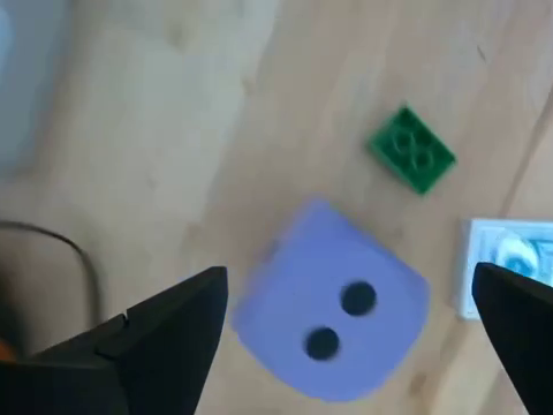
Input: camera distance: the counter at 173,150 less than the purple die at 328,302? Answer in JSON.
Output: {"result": false}
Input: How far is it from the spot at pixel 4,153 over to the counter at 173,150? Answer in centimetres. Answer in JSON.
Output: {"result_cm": 9.2}
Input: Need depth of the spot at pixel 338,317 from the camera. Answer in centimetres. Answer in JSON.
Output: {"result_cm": 17.1}
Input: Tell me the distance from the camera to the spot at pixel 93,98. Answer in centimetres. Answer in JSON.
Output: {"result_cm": 24.1}
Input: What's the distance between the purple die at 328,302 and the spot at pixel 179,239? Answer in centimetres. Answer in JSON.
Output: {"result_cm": 12.0}
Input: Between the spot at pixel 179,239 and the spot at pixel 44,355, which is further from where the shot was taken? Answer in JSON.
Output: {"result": "spot at pixel 179,239"}
